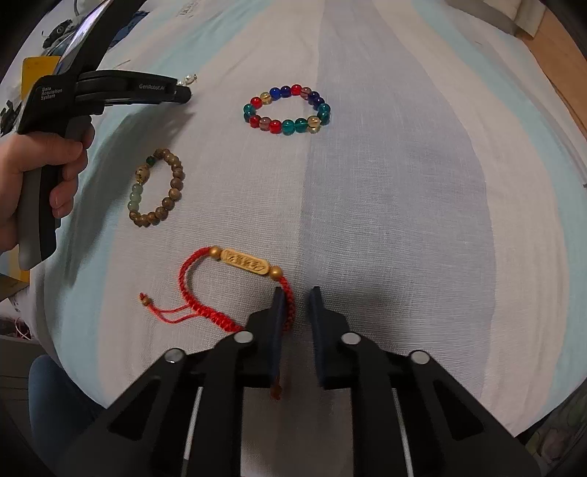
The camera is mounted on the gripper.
Prompt: how far is pixel [228, 174] from pixel [252, 320] in real life
Response: About 0.10m.

Prompt: Distance of pixel [436, 92] from the lens?
Response: About 0.18m.

Prompt: What is the depth value of pixel [342, 181]?
Response: About 0.14m.

Prompt: how far apart pixel [436, 92] and pixel [342, 181]
Response: About 0.18m.

Prompt: Estimate how far from the lens pixel [228, 174] is.
Response: About 0.14m.

